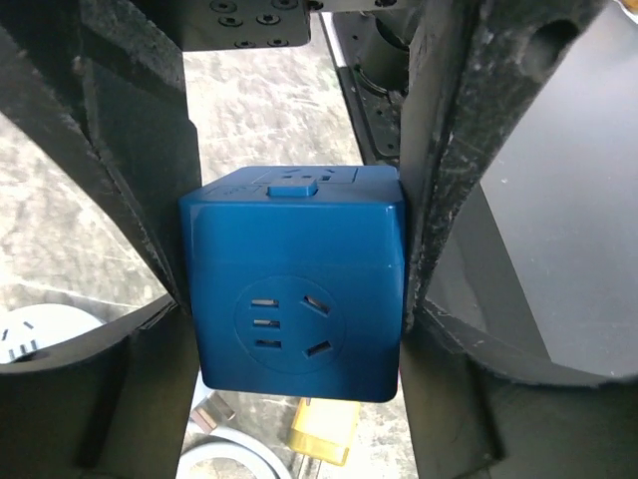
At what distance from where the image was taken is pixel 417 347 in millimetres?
112

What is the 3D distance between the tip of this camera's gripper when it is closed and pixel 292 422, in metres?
0.180

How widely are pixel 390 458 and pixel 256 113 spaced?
32.2 centimetres

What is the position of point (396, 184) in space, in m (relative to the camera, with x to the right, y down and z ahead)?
(0.022, -0.016, 0.110)

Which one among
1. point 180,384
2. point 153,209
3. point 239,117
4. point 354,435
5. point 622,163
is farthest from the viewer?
point 622,163

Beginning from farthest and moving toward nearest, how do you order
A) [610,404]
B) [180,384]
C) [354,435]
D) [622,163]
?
[622,163] > [354,435] > [180,384] > [610,404]

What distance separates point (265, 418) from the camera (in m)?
0.287

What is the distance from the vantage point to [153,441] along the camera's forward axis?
96mm

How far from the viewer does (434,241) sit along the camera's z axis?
3.58 inches

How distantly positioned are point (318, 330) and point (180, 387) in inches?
1.84

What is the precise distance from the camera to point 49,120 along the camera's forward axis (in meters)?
0.069

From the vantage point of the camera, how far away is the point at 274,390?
11.3 centimetres

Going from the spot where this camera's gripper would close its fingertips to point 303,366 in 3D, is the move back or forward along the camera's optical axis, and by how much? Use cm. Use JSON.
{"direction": "back", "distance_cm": 4.0}

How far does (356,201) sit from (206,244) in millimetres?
40

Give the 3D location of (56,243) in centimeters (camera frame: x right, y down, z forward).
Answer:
(-20.3, 0.2, 30.0)

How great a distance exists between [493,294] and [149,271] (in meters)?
0.299

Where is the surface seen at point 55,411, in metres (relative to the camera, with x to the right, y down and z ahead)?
(-0.041, 0.026, 0.060)

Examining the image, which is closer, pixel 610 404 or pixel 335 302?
pixel 610 404

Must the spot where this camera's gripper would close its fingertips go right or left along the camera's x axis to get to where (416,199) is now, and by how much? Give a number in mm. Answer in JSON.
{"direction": "right", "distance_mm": 28}

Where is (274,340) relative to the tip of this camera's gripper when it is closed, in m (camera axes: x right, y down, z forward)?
(-0.006, 0.010, -0.040)

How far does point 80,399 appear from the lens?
2.62 inches

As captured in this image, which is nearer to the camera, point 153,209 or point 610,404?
point 610,404

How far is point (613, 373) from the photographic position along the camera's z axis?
35.1 cm

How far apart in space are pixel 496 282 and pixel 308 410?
20.9 centimetres

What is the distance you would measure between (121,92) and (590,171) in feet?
1.632

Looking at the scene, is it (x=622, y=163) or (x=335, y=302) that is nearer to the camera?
(x=335, y=302)

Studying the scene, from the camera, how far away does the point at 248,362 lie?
0.365 feet
